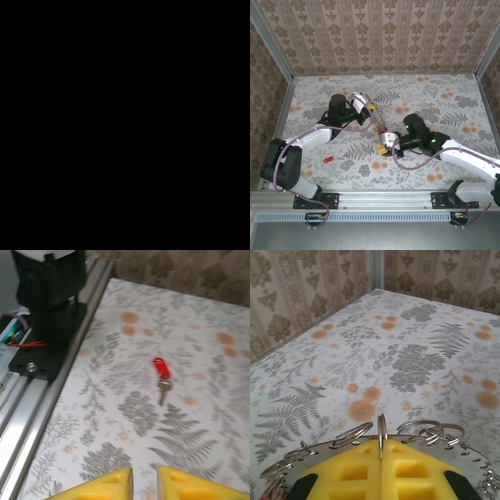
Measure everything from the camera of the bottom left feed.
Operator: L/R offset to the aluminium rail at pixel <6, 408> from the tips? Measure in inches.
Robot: Left: 7.2in.
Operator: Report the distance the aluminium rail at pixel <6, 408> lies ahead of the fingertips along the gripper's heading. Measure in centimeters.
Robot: Roughly 19.7cm.
